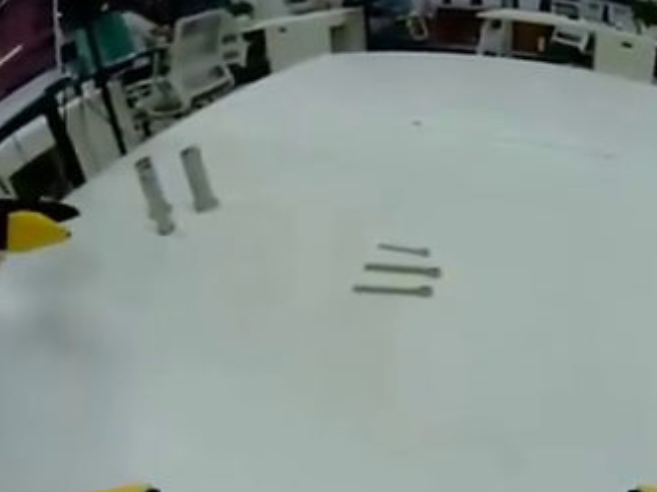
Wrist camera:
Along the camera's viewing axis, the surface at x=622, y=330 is 8.3 in out.
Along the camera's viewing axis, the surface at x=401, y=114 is 22.9 in out.
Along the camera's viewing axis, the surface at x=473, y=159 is 16.8 in out.
